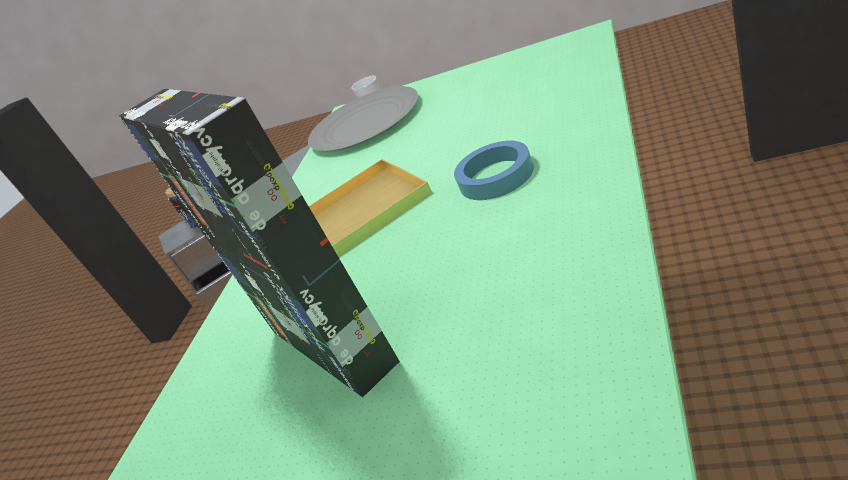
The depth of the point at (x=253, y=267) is 60.0 centimeters.
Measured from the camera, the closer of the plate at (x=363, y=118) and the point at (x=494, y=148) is the point at (x=494, y=148).
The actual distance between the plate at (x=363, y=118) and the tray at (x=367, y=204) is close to 33.7 centimeters.
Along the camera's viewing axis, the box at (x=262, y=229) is 51.4 centimeters out.
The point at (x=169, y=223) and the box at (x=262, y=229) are 332.6 centimeters apart.
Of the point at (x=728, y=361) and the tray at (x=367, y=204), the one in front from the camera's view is the tray at (x=367, y=204).
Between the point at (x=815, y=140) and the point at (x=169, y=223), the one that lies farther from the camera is the point at (x=169, y=223).
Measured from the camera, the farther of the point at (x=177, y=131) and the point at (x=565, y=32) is the point at (x=565, y=32).
